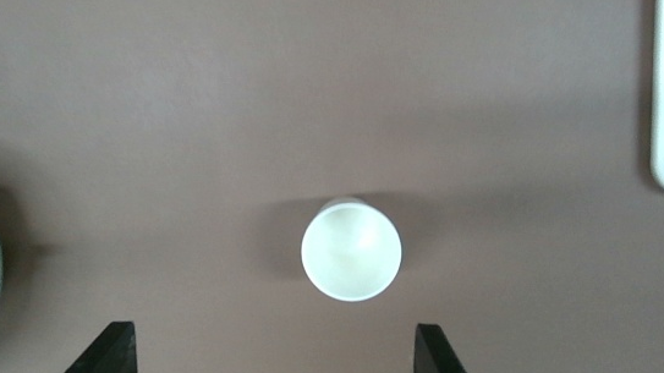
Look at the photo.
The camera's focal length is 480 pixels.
Side offset from my fingertips to the cup, in mm? -> It comes to 49 millimetres right.
How deep is the cup relative to the fingertips, in the gripper's pointing direction, in mm? -> 233 millimetres in the pointing direction.
